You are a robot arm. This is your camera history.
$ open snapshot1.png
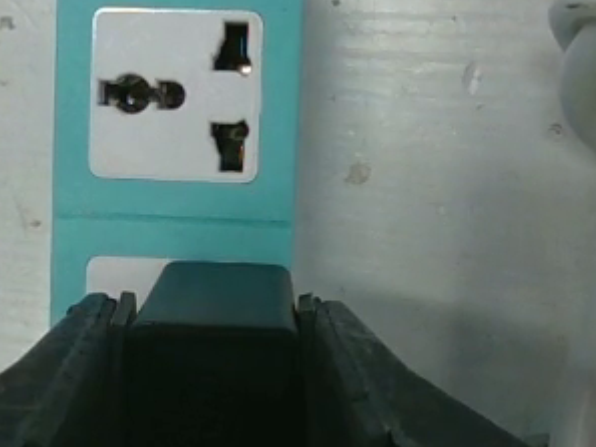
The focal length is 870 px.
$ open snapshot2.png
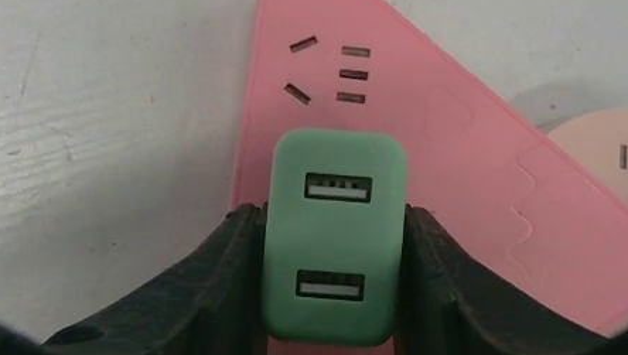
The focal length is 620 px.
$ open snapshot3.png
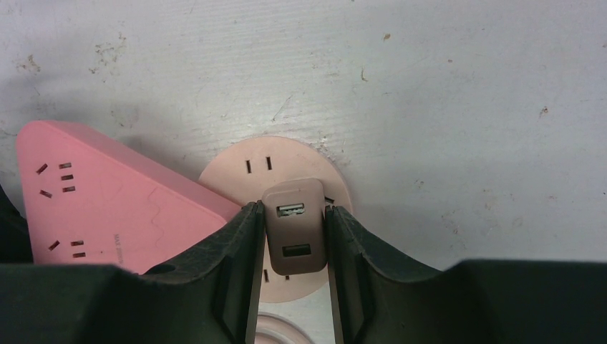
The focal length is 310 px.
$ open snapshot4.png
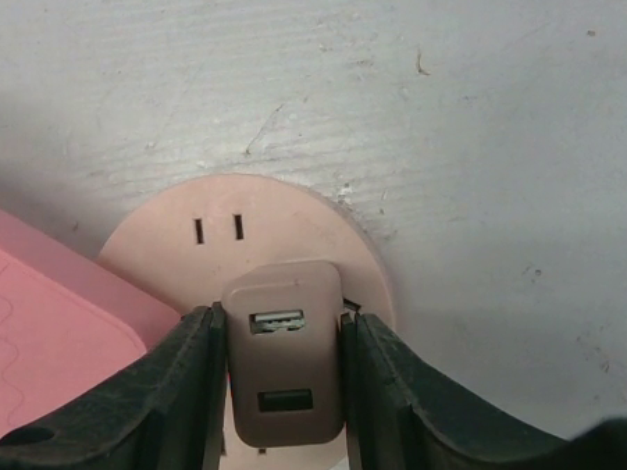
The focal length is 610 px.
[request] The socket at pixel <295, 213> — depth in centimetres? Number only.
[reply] 18.2
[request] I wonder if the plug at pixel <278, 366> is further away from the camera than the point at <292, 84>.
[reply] no
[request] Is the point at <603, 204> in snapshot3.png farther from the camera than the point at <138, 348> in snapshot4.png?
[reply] yes
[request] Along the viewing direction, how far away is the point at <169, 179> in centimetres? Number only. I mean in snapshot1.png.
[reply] 16.9
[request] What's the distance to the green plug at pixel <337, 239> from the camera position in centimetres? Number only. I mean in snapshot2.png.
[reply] 11.4
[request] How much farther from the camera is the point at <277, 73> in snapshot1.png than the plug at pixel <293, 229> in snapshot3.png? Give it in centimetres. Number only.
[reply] 3.2
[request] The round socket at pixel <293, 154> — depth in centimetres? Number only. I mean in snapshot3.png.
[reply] 19.4
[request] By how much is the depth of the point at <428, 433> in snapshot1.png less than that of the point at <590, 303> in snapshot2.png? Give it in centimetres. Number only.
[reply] 6.3
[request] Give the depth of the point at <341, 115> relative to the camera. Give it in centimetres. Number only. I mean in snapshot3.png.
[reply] 20.6
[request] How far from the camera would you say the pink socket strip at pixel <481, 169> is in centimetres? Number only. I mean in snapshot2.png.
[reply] 15.4
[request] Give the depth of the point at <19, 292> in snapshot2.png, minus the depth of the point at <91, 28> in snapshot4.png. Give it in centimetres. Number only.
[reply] -5.2
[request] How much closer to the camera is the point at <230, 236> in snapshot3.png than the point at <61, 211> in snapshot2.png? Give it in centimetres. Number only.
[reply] 7.3
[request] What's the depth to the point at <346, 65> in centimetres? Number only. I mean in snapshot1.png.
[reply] 19.8
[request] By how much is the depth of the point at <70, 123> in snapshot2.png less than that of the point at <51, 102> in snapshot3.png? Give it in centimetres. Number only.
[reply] 6.5
